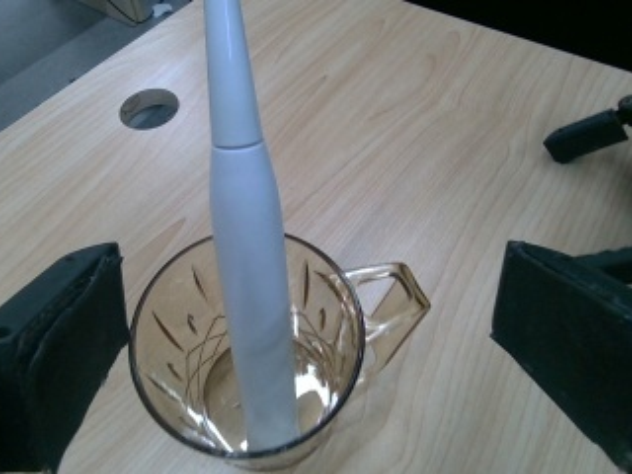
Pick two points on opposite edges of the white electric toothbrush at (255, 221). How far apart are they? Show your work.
True size ≈ 2.1 cm
Endpoints: (214, 228), (281, 218)
Size in the image = √((281 - 214)² + (228 - 218)²) = 68 px
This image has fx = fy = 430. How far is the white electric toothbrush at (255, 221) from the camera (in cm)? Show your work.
Depth = focal length × true size / size in the image = 430 × 2.1 / 68 = 13.3 cm
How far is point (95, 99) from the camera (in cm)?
36.4
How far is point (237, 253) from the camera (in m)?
0.136
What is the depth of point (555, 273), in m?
0.077
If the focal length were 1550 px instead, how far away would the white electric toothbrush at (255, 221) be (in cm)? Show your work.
Depth = focal length × true size / size in the image = 1550 × 2.1 / 68 = 47.9 cm
